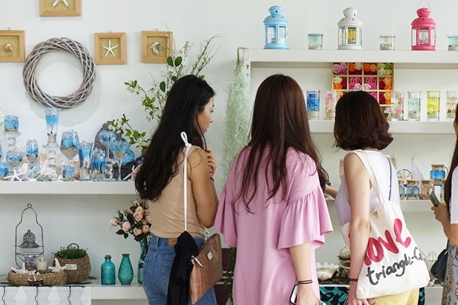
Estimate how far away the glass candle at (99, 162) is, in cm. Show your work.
Edge pixels: (98, 147), (97, 180)
Actual span ≈ 15.3 cm
Span in pixels = √((98 − 97)² + (180 − 147)²) = 33 px
Focal length ≈ 1050 px
Depth = focal length × actual span / span in pixels = 1050 × 15.3 / 33 = 486.8 cm
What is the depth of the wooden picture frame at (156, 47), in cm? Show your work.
Edge pixels: (157, 30), (157, 63)
Actual span ≈ 15.8 cm
Span in pixels = 63 − 30 = 33 px
Depth = focal length × actual span / span in pixels = 1050 × 15.8 / 33 = 502.7 cm
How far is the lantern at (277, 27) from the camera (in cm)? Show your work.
Edge pixels: (274, 5), (275, 49)
Actual span ≈ 20.0 cm
Span in pixels = √((275 − 274)² + (49 − 5)²) = 44 px
Depth = focal length × actual span / span in pixels = 1050 × 20.0 / 44 = 477.3 cm
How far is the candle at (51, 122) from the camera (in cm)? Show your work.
Edge pixels: (52, 107), (49, 140)
Actual span ≈ 15.7 cm
Span in pixels = √((52 − 49)² + (140 − 107)²) = 33 px
Depth = focal length × actual span / span in pixels = 1050 × 15.7 / 33 = 499.5 cm
